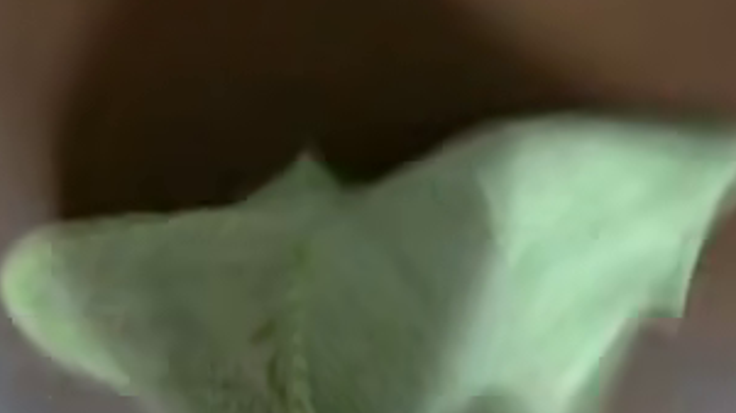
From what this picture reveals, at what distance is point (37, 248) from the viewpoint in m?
0.25

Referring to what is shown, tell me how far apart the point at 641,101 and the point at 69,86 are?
23.1 cm

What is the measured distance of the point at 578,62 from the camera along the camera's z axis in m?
0.33

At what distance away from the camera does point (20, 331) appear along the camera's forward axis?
0.26 meters

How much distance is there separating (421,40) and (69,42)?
0.13m

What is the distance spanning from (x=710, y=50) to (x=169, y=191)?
23.9 centimetres

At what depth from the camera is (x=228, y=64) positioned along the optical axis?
0.27 metres

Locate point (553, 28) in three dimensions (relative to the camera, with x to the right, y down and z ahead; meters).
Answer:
(0.072, -0.070, 0.322)

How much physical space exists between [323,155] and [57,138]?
0.307ft

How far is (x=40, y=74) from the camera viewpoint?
0.811 feet

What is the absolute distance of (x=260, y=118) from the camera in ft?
0.92

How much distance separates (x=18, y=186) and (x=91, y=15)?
0.06m

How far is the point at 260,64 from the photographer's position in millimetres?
276

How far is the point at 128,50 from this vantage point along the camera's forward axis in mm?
258

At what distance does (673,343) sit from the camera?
1.225 feet

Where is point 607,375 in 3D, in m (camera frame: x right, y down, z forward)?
(0.103, 0.074, 0.358)

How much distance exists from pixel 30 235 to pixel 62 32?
67 mm

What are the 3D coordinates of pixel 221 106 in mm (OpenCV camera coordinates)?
(-52, -35, 273)
